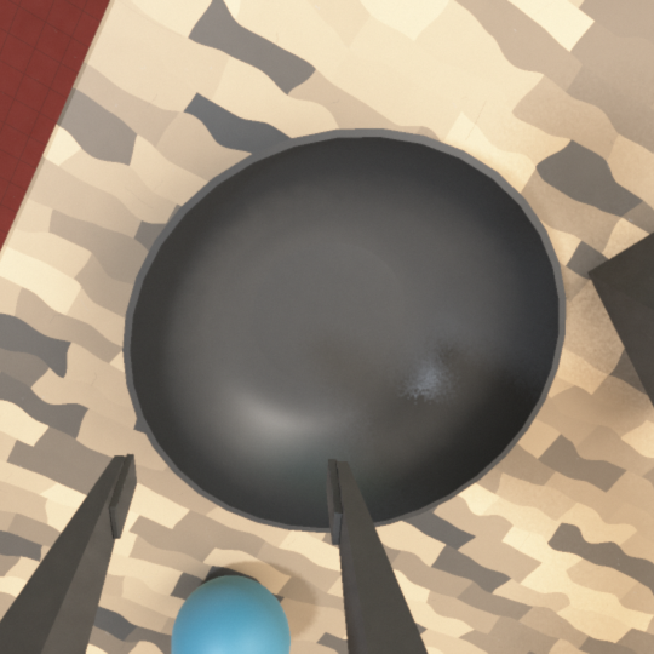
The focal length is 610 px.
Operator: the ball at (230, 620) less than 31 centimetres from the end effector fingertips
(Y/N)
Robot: Y
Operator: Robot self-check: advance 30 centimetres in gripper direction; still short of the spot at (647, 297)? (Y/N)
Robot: N
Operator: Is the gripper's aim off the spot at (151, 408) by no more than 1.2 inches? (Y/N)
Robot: N
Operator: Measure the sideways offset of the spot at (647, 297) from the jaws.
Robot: 6.8 inches to the right
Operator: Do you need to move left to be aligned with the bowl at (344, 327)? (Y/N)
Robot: N
